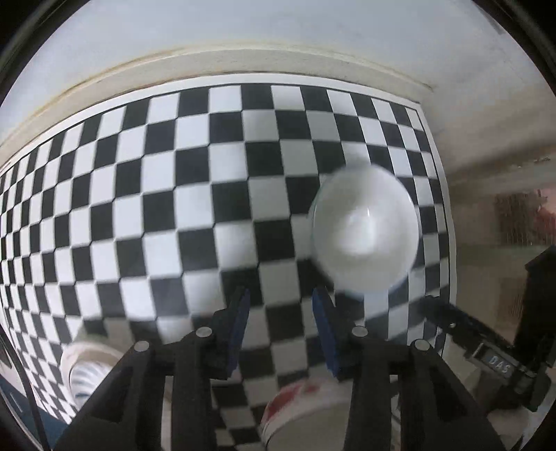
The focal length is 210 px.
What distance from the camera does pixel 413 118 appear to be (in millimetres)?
297

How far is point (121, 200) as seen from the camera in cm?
20.2

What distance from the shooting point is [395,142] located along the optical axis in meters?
0.284

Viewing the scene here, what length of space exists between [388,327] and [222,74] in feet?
1.405

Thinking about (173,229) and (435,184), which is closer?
(173,229)

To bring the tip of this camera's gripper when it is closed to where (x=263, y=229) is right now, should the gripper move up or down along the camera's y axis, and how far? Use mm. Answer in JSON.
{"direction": "up", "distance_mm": 41}

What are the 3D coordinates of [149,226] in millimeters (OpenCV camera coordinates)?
(-146, -10, 209)

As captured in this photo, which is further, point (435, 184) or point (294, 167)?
point (435, 184)

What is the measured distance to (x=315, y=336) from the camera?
0.243m

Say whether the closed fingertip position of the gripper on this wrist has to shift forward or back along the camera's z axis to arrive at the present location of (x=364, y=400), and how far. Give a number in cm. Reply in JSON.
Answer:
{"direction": "back", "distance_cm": 8.5}

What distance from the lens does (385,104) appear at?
0.284m

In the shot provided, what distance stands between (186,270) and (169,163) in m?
0.125

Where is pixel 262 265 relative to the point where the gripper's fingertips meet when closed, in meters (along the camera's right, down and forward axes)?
(-0.018, 0.000, 0.103)

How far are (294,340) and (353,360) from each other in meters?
0.191

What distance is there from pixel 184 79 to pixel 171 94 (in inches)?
1.05

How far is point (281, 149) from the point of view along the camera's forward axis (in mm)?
244

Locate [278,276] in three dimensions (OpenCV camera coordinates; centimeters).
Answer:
(0.0, 4.7, 23.7)

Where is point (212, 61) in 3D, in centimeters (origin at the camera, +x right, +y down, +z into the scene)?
(-8.4, -22.0, 19.3)

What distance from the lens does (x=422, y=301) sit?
0.278 metres

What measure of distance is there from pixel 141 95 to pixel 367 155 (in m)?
0.332

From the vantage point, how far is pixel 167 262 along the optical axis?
0.212 metres

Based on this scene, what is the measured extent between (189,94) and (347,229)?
10.60 inches

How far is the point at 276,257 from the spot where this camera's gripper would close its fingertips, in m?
0.107

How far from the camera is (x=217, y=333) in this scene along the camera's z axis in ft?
0.250
